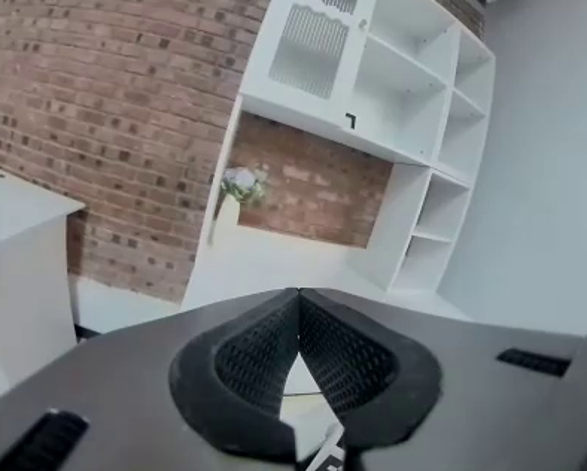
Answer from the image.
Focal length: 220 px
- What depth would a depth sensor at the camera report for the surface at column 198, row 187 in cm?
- 81.0 centimetres
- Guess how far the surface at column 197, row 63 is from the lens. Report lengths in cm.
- 62.5 centimetres
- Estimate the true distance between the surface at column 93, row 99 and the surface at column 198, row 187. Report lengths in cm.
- 55.1 centimetres
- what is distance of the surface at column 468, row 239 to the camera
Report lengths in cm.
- 108.7 centimetres
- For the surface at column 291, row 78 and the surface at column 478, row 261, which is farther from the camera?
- the surface at column 478, row 261
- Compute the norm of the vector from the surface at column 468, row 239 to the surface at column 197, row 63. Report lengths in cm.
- 156.3 centimetres
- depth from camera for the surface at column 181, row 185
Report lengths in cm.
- 79.1 centimetres
